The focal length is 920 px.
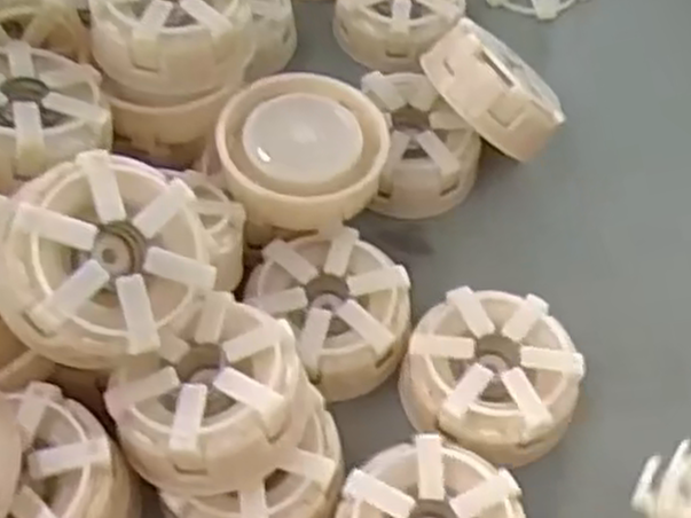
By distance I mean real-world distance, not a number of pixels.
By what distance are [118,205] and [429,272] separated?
0.139 metres

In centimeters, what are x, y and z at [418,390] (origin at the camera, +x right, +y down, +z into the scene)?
(2.6, 4.6, 32.1)

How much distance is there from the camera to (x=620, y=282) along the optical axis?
0.384 m

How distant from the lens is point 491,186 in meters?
0.398

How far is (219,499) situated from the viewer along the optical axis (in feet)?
0.954

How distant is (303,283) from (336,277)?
0.013 m

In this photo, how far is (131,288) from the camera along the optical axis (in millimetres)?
270

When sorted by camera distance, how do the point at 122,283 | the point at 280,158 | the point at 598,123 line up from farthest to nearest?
the point at 598,123, the point at 280,158, the point at 122,283

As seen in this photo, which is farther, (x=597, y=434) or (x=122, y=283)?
(x=597, y=434)

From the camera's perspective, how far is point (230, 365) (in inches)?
11.50

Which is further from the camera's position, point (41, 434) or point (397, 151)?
point (397, 151)

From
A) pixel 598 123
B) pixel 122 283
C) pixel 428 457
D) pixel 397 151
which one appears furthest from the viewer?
pixel 598 123

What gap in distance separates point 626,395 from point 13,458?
22.1cm

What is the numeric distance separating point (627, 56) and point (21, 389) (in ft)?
1.034

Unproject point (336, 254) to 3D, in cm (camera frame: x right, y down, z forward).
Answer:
(-0.3, -0.2, 34.3)

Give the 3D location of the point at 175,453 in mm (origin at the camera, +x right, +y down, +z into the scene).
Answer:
(-51, 58, 275)

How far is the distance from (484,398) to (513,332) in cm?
2.8

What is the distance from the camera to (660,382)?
35.8 cm

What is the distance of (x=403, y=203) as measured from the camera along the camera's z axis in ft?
1.227

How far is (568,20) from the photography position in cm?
44.8

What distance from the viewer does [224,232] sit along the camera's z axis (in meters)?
0.322

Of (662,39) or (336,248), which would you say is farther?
(662,39)

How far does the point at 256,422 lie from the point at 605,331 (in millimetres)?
162
